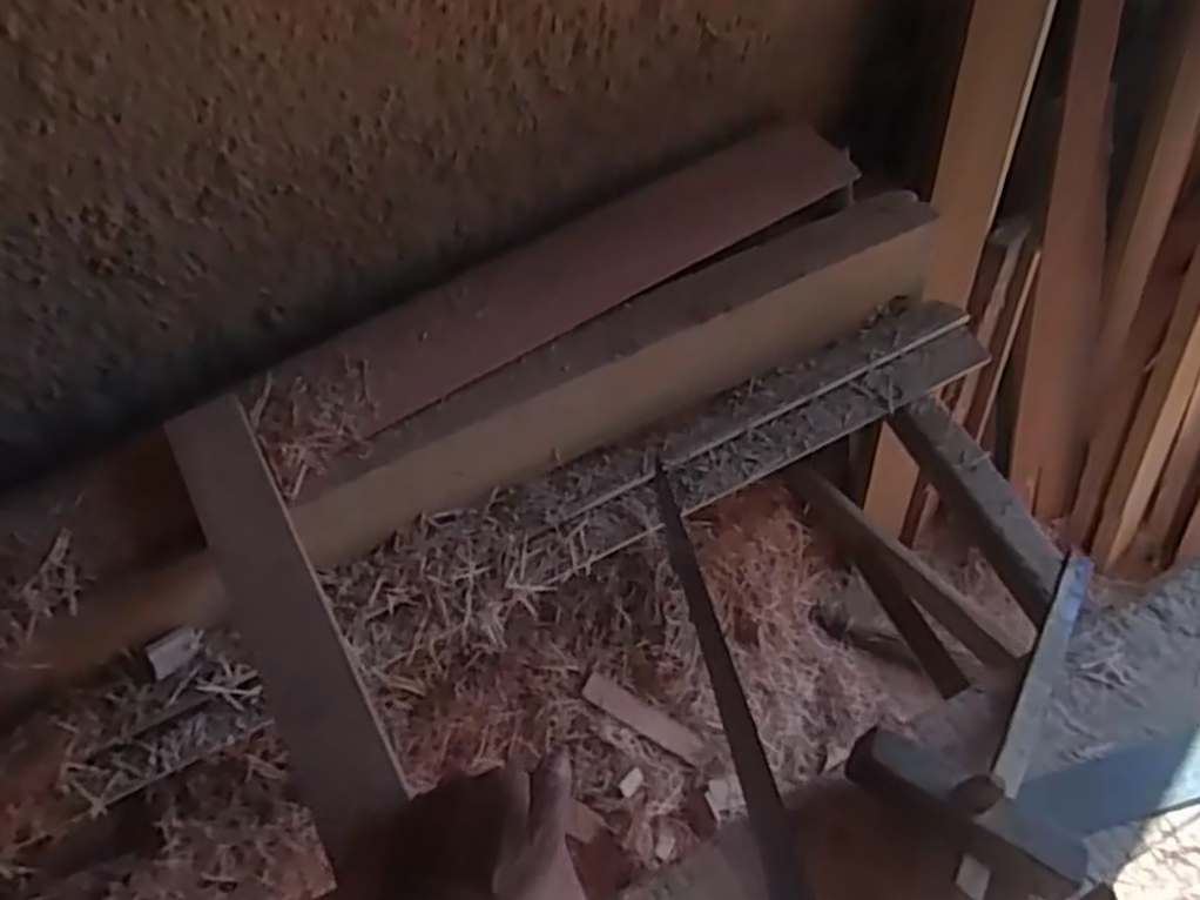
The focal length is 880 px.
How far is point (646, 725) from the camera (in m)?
1.175
